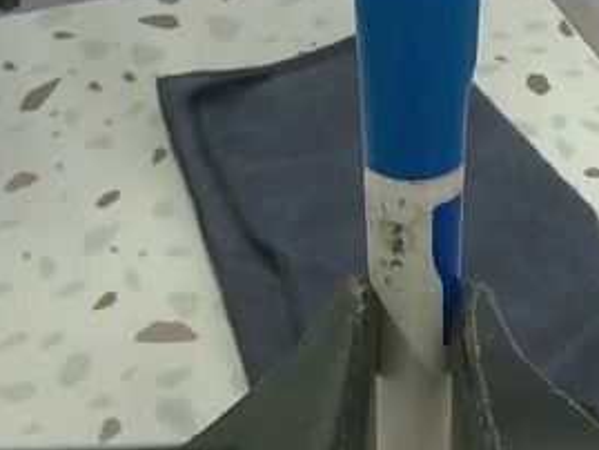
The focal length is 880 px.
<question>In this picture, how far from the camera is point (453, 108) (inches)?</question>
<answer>Roughly 4.6 inches</answer>
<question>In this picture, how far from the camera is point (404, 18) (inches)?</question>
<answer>Roughly 4.2 inches</answer>
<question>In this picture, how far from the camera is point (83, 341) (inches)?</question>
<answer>Roughly 16.3 inches</answer>
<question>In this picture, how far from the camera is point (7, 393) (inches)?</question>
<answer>Roughly 15.7 inches</answer>
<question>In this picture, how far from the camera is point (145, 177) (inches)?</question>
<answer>Roughly 18.9 inches</answer>
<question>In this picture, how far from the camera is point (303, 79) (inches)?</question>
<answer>Roughly 19.9 inches</answer>
